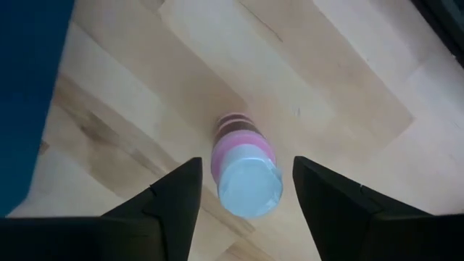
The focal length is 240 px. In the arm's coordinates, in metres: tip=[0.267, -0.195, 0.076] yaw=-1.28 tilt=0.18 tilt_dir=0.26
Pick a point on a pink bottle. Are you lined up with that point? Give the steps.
Pink bottle: at (245, 163)
Where the gripper would land: (253, 168)
Gap right in the picture ≈ -0.005 m
Gap up in the picture ≈ 0.007 m
Picture right, in the arm's axes = (cos(yaw), sin(yaw)) = (cos(-1.28), sin(-1.28)) = (0.287, -0.958)
Picture up, in the arm's axes = (-sin(yaw), cos(yaw)) = (0.958, 0.287)
Move = gap right × picture right + gap up × picture up = -0.005 × (0.287, -0.958) + 0.007 × (0.958, 0.287) = (0.005, 0.007) m
Goal = tip + move = (0.267, -0.195) + (0.005, 0.007) = (0.272, -0.188) m
Distance to move = √(0.005² + 0.007²) = 0.009 m
Lined up (within 0.02 m)? 0.009 < 0.02, so yes
